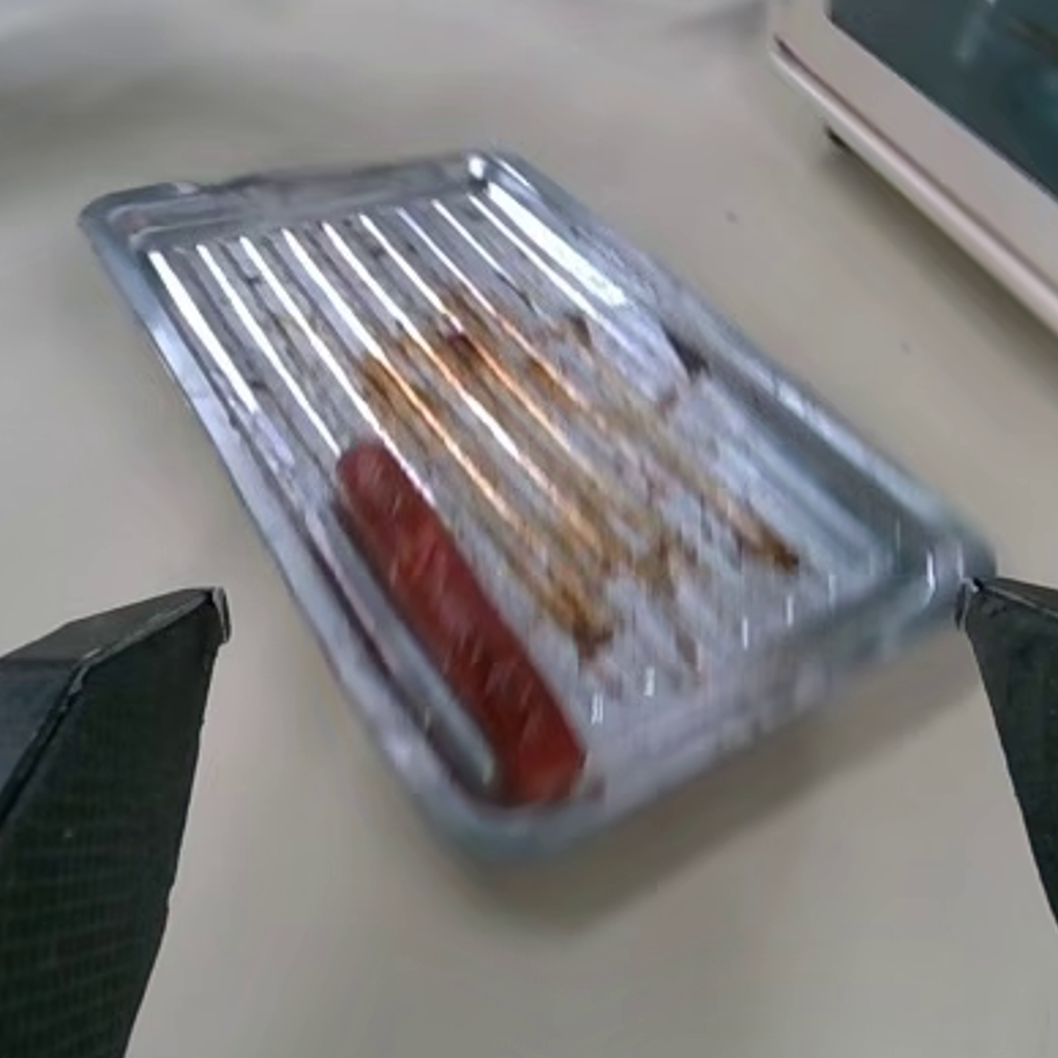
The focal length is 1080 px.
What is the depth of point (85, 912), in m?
0.071
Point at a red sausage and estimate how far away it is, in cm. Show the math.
Pixel: (410, 546)
Endpoints: (422, 642), (491, 604)
Apparent size = sqrt((491 - 422)**2 + (642 - 604)**2) = 79 px
Physical size ~ 1.5 cm
Distance = focal length * physical size / apparent size = 1080 * 1.5 / 79 = 20.5 cm
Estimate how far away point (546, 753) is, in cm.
18.4
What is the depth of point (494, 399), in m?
0.268
